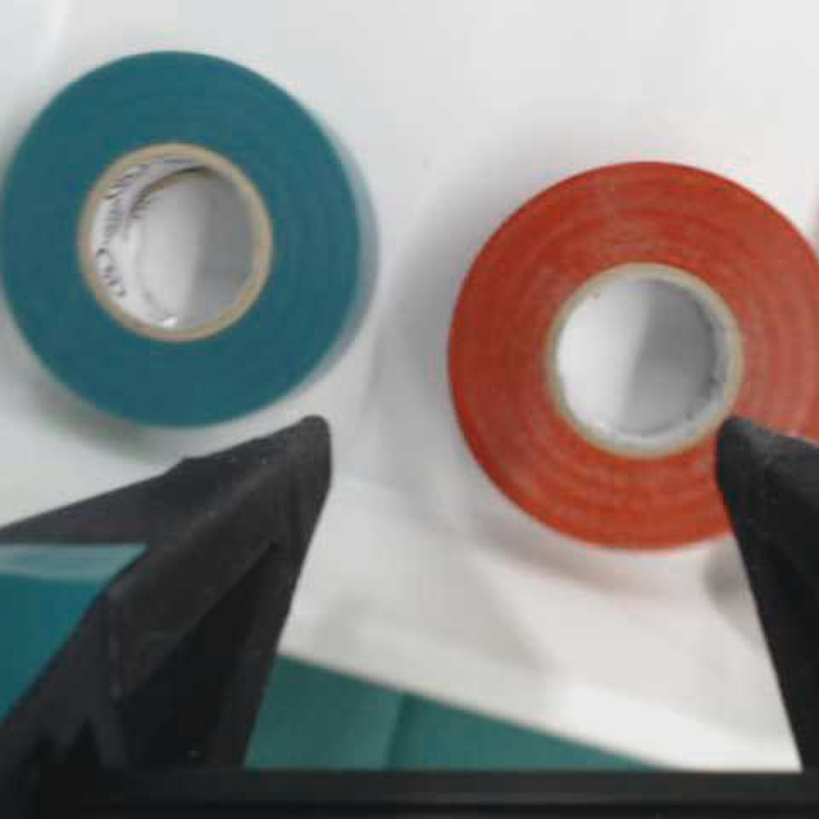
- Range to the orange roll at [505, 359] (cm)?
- 20.2 centimeters
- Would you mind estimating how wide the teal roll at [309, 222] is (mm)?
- 72 millimeters
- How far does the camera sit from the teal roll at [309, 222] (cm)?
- 20.5 centimeters
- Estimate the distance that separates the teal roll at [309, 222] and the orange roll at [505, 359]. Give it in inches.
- 1.8 inches
